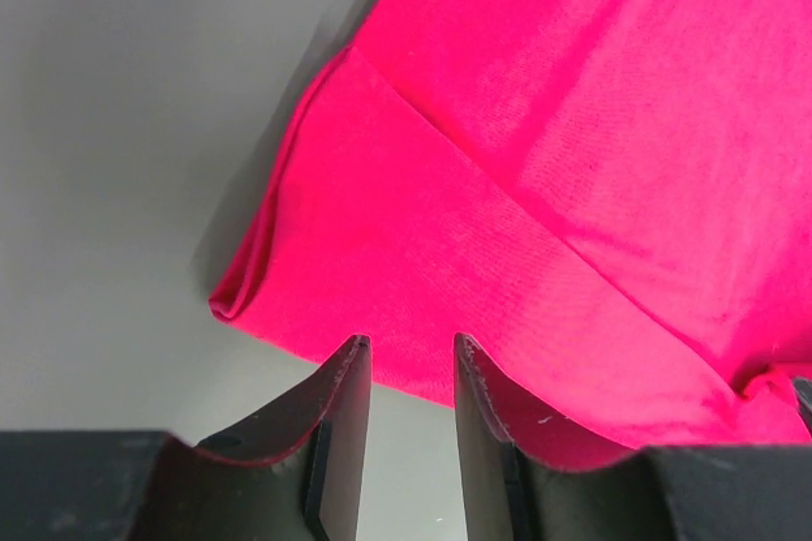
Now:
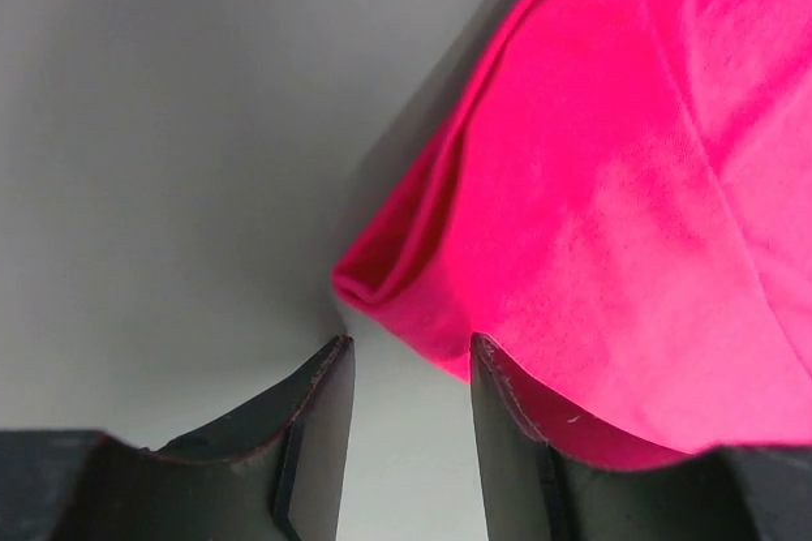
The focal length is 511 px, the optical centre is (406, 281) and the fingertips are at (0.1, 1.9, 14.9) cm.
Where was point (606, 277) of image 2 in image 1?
[439, 274]
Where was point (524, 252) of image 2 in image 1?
[358, 265]
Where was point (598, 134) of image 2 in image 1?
[394, 174]
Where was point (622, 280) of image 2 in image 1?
[458, 276]
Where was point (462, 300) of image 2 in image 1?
[309, 307]
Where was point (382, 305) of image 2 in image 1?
[237, 317]
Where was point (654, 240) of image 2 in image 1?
[475, 241]
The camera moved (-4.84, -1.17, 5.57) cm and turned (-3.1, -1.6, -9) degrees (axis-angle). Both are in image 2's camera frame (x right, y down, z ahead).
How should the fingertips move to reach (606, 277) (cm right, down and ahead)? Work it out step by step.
In image 1: (439, 274)
Lens distortion: small
Without the rotation = (439, 274) rotated by (3.1, 1.6, 9) degrees = (456, 253)
Parallax in x = 456 - 606 = -150 px
Pixels from centre = 456 - 406 = 50 px
Depth = (focal length * move right - pixels from centre * move ahead) / parallax = (511 * (-4.84) - 50 * 5.57) / (-150) = (-2473.24 - 278.5) / (-150) = -2751.74 / (-150) = 18.3 cm
Right of the camera = (x - centre x) * depth / focal length = (606 - 406) * 18.3 / 511 = 7.2 cm
Down from the camera = (y - centre y) * depth / focal length = (277 - 281) * 18.3 / 511 = -0.1 cm
Offset = (right, down, depth) - fingertips = (7.2, -0.1, 18.3) - (0.1, 1.9, 14.9) = (7.1, -2.0, 3.4) cm
Is that point where the fingertips would close? no
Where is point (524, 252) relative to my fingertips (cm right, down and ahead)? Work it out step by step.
In image 1: (358, 265)
Lens distortion: small
Without the rotation = (358, 265) rotated by (3.1, 1.6, 9) degrees = (377, 231)
Parallax in x = 377 - 524 = -147 px
Pixels from centre = 377 - 406 = -29 px
Depth = (focal length * move right - pixels from centre * move ahead) / parallax = (511 * (-4.84) - (-29) * 5.57) / (-147) = (-2473.24 - (-161.53)) / (-147) = -2311.71 / (-147) = 15.7 cm
Right of the camera = (x - centre x) * depth / focal length = (524 - 406) * 15.7 / 511 = 3.6 cm
Down from the camera = (y - centre y) * depth / focal length = (252 - 281) * 15.7 / 511 = -0.9 cm
Offset = (right, down, depth) - fingertips = (3.6, -0.9, 15.7) - (0.1, 1.9, 14.9) = (3.5, -2.8, 0.8) cm
Is that point where the fingertips would close? no
